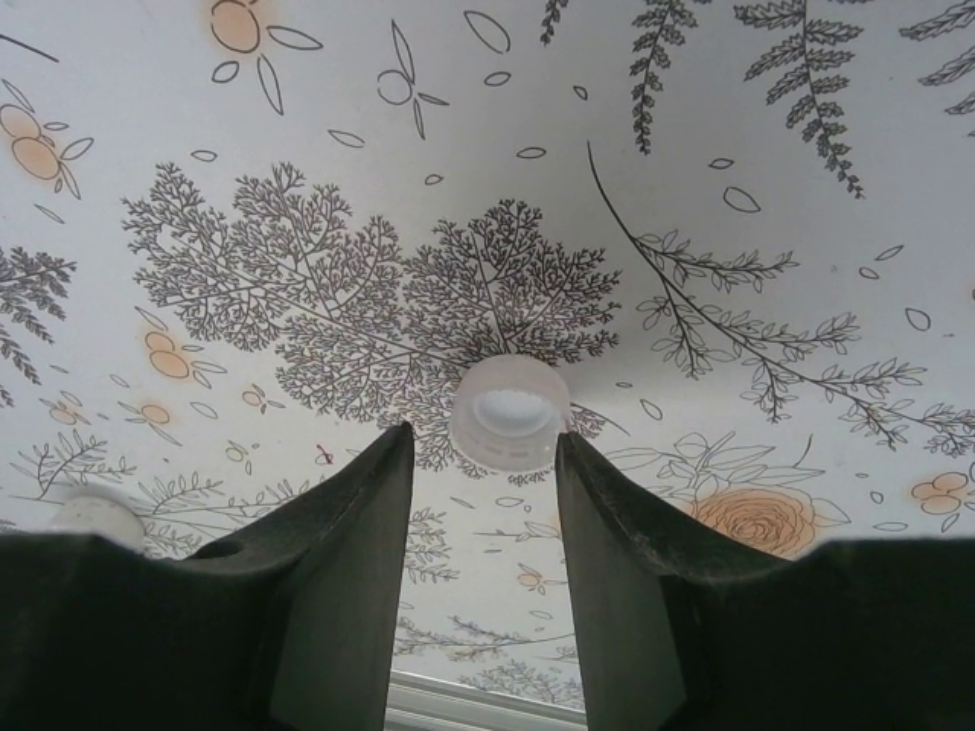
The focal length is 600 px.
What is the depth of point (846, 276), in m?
0.13
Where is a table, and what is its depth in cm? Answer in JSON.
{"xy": [305, 153], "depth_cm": 12.6}
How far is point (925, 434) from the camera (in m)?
0.15
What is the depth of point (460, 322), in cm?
14.8
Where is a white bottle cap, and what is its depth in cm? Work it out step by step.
Location: (509, 411)
Opposite edges: (484, 465), (536, 361)
Apparent span = √((536 - 484)² + (465 - 361)²) = 116 px
Physical span ≈ 3.1 cm
Depth = focal length · physical span / apparent span = 600 · 3.1 / 116 = 16.0 cm
